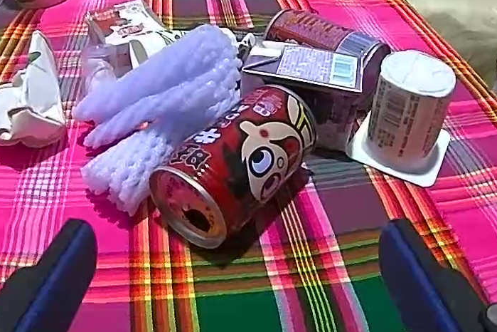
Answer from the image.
[request] Viewed from the camera, which direction does the wrapper move if it trades places with the upturned yogurt cup: left or right?
[reply] Right.
[request] If the picture were rotated 90 degrees to the right, would the upturned yogurt cup sit below or above the wrapper?
[reply] Below.
[request] A caption banner slides in from one edge of the photo. From which edge, top or bottom, must it come to cover the wrapper before the upturned yogurt cup?
[reply] Top.
